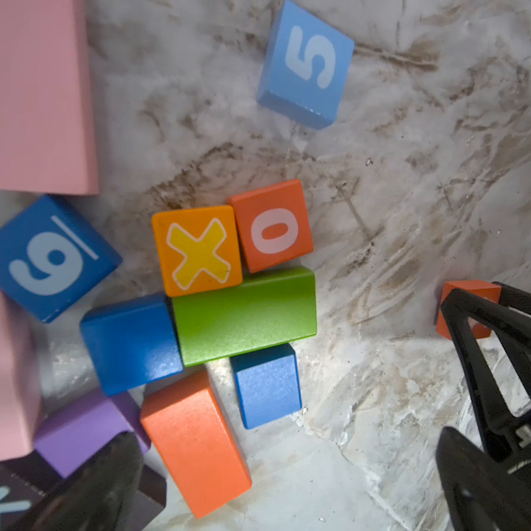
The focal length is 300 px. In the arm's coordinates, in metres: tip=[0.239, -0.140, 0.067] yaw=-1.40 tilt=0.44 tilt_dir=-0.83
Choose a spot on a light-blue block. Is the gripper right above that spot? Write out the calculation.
Light-blue block: pixel (265, 369)
Spot straight below the gripper: (254, 376)
Offset right in the picture ≈ 0.005 m
Offset up in the picture ≈ 0.002 m
Picture right, in the arm's axes = (cos(yaw), sin(yaw)) = (cos(-1.40), sin(-1.40)) = (0.170, -0.985)
Picture up, in the arm's axes = (-sin(yaw), cos(yaw)) = (0.985, 0.170)
Move = offset right × picture right + offset up × picture up = 0.005 × (0.170, -0.985) + 0.002 × (0.985, 0.170) = (0.003, -0.005) m
Goal = tip + move = (0.239, -0.140) + (0.003, -0.005) = (0.242, -0.145) m
Distance to move = √(0.003² + (-0.005)²) = 0.006 m
Lined up (within 0.02 m)? 0.006 < 0.02, so yes
